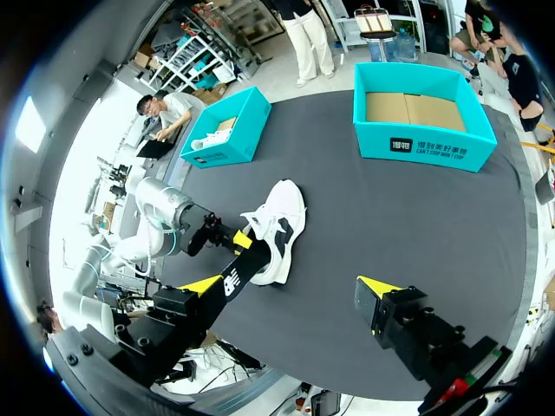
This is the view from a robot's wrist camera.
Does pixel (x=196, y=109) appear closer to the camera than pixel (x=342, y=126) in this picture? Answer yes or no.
no
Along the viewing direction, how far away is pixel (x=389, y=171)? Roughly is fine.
approx. 421 millimeters
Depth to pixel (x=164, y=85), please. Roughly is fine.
approx. 2735 millimeters
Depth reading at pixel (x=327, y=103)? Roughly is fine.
approx. 582 millimeters
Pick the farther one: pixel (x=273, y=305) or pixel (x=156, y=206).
pixel (x=273, y=305)
